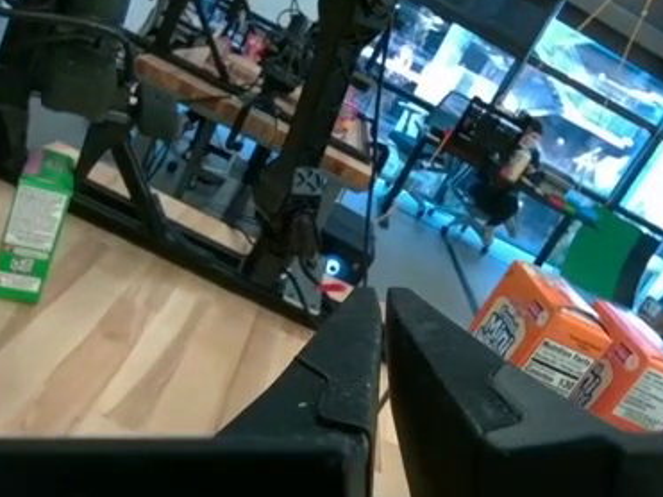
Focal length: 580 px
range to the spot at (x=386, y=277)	3.40 m
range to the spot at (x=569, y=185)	4.44 m
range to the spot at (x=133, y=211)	0.75 m
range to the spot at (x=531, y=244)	4.72 m
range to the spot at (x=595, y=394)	0.36 m
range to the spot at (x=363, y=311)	0.09 m
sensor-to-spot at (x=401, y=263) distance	3.74 m
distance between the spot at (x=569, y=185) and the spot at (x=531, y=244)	0.57 m
